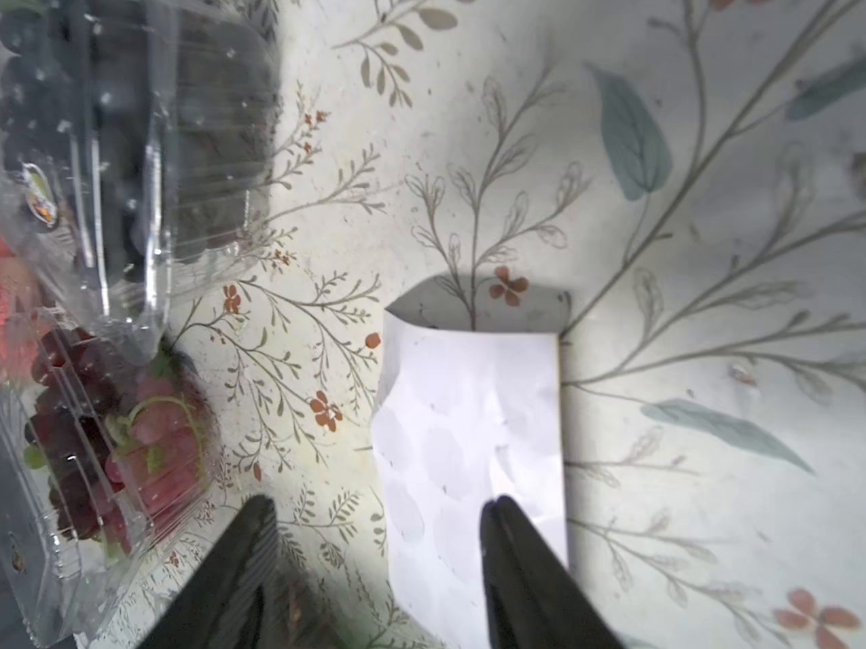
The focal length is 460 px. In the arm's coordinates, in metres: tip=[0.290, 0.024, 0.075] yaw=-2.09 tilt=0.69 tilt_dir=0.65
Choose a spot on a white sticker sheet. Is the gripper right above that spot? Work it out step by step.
White sticker sheet: at (466, 425)
Where the gripper would land: (501, 407)
Gap right in the picture ≈ -0.012 m
Gap up in the picture ≈ -0.010 m
Picture right, in the arm's axes = (cos(yaw), sin(yaw)) = (cos(-2.09), sin(-2.09)) = (-0.496, -0.868)
Picture up, in the arm's axes = (-sin(yaw), cos(yaw)) = (0.868, -0.496)
Move = gap right * picture right + gap up * picture up = -0.012 * (-0.496, -0.868) + (-0.010) * (0.868, -0.496) = (-0.003, 0.015) m
Goal = tip + move = (0.290, 0.024) + (-0.003, 0.015) = (0.287, 0.039) m
Distance to move = sqrt((-0.003)^2 + 0.015^2) = 0.015 m
Lined up (within 0.02 m)? 0.015 < 0.02, so yes
